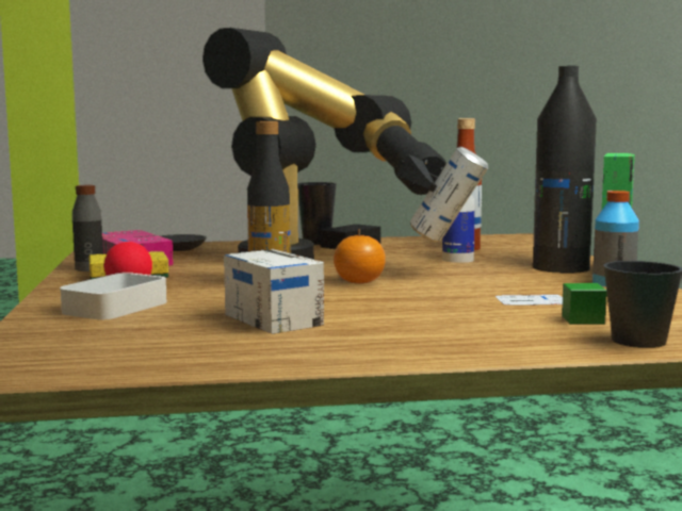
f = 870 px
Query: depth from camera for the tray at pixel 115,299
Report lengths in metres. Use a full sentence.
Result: Measured from the camera, the tray at pixel 115,299 is 1.04 m away.
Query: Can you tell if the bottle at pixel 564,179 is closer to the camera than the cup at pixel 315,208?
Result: Yep.
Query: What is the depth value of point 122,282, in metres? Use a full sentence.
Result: Point 122,282 has a depth from the camera of 1.16 m.
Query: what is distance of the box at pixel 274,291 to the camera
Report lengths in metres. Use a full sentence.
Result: The box at pixel 274,291 has a depth from the camera of 0.96 m.
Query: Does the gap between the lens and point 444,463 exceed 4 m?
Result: Nope.
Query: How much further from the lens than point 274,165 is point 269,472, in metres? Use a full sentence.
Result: The difference in camera distance, point 269,472 minus point 274,165, is 1.05 m.
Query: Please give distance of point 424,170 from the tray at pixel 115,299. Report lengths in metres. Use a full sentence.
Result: The segment joining point 424,170 and the tray at pixel 115,299 has a length of 0.48 m.
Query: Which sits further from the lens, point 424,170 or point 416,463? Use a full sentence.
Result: Of point 416,463 and point 424,170, the more remote from the camera is point 416,463.
